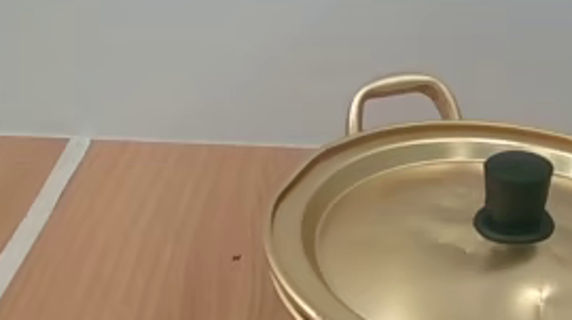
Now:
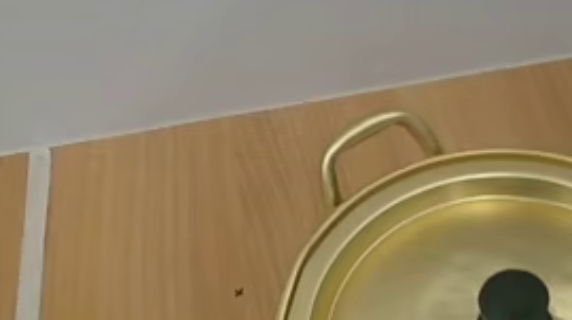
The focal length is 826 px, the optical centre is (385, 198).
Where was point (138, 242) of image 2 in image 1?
[150, 210]
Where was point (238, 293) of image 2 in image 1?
[235, 258]
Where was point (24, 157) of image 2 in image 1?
[64, 141]
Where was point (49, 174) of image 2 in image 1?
[83, 155]
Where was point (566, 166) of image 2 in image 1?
out of view
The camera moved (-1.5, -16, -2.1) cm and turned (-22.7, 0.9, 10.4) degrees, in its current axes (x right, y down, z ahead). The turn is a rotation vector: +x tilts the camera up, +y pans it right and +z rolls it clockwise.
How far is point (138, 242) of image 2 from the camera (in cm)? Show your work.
In image 1: (150, 210)
Lens distortion: small
Corrected for the turn = (150, 210) rotated by (22.7, -0.9, -10.4) degrees = (95, -83)
Shift in y = -83 - 242 = -325 px
Pixels from centre = -83 - 198 = -281 px
Depth = (focal length * move down - pixels from centre * move ahead) / shift = (826 * (-16) - (-281) * (-2.1)) / (-325) = (-13216 - 590.1) / (-325) = -13806.1 / (-325) = 42.5 cm
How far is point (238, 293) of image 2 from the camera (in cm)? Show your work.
In image 1: (235, 258)
Lens distortion: small
Corrected for the turn = (235, 258) rotated by (22.7, -0.9, -10.4) degrees = (197, -48)
Shift in y = -48 - 293 = -341 px
Pixels from centre = -48 - 198 = -246 px
Depth = (focal length * move down - pixels from centre * move ahead) / shift = (826 * (-16) - (-246) * (-2.1)) / (-341) = (-13216 - 516.6) / (-341) = -13732.6 / (-341) = 40.3 cm
